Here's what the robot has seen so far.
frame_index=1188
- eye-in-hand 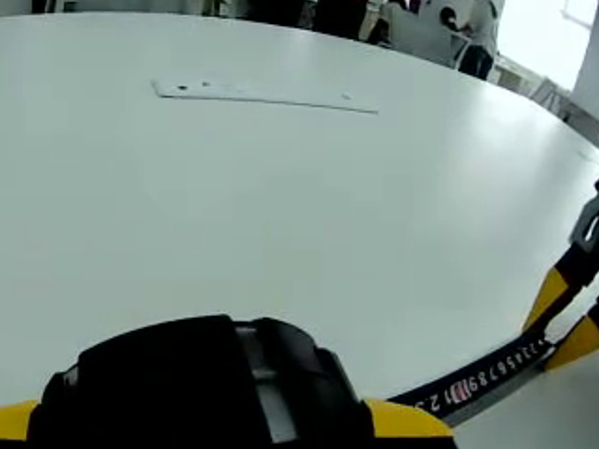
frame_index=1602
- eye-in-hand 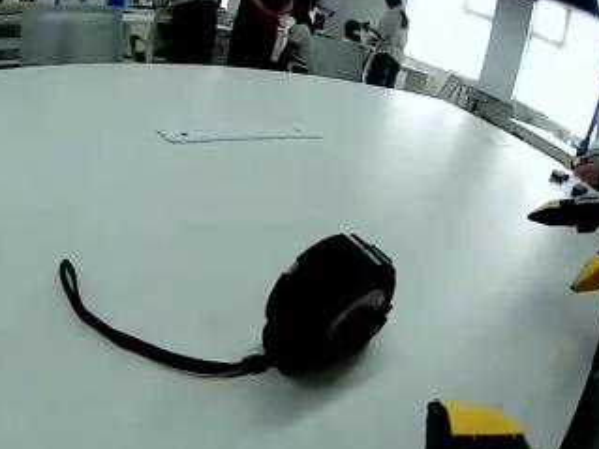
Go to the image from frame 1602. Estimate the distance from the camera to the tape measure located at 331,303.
approx. 22.3 centimeters
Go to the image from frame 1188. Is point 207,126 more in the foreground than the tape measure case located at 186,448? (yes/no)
no
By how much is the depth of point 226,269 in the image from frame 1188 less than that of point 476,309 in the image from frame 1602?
16.2 centimeters
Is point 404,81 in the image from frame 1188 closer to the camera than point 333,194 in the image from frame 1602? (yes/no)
no
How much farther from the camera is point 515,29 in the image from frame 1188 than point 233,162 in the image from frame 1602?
439.4 centimeters
